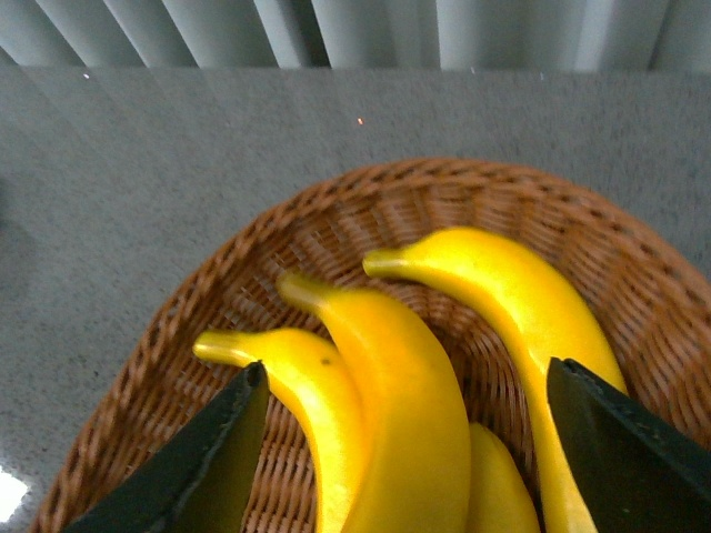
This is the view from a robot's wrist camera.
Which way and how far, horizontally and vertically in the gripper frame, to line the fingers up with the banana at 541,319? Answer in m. right by 0.072, down by 0.043
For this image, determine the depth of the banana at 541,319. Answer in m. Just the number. 0.190
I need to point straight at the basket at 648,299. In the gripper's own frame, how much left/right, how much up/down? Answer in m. right by 0.113, down by 0.031
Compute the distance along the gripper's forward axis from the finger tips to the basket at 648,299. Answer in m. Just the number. 0.077
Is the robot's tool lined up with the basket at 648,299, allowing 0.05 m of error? no
